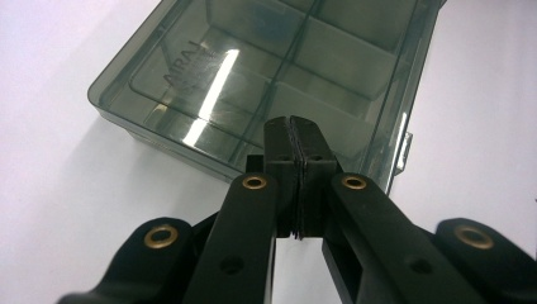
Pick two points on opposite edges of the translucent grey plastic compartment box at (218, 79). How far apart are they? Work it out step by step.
True span ≈ 14.9 cm
Edges: (104, 71), (412, 95)
Span in pixels = √((412 − 104)² + (95 − 71)²) = 309 px
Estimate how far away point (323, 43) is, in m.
0.163
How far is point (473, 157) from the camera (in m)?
0.190
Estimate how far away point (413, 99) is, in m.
0.142
